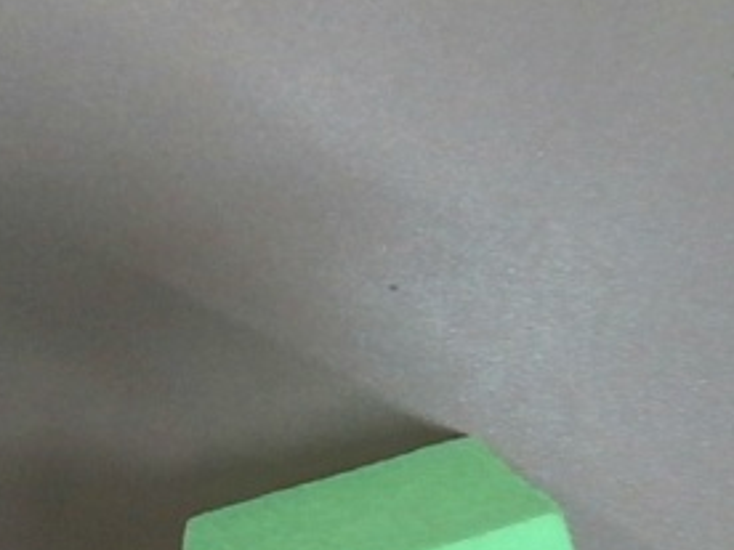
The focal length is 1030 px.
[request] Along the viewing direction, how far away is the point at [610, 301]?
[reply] 20.8 cm.
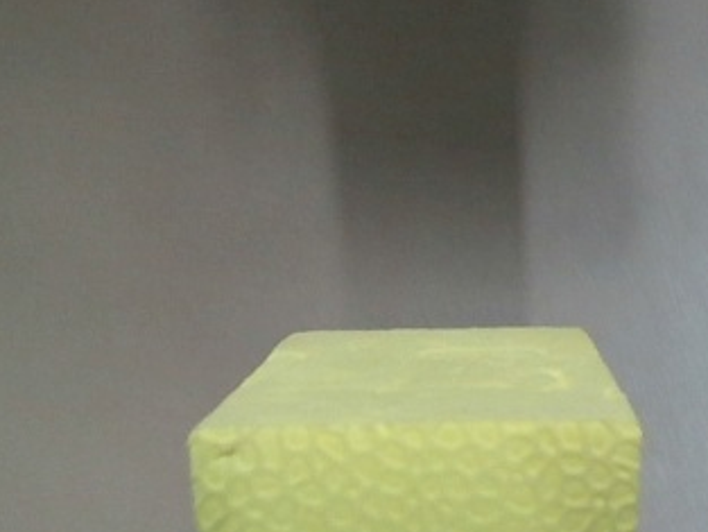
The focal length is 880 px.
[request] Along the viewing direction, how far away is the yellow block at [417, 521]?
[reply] 11.2 cm.
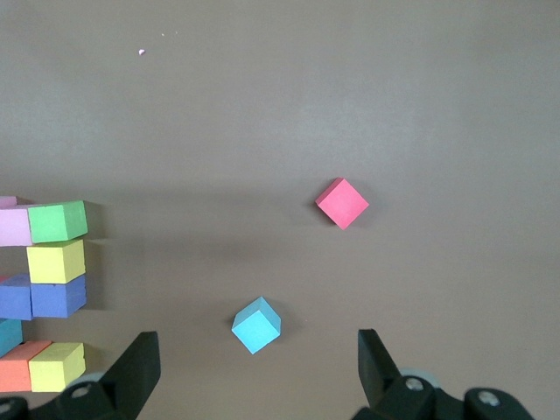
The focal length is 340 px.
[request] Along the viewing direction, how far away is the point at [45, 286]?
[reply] 56.1 cm.
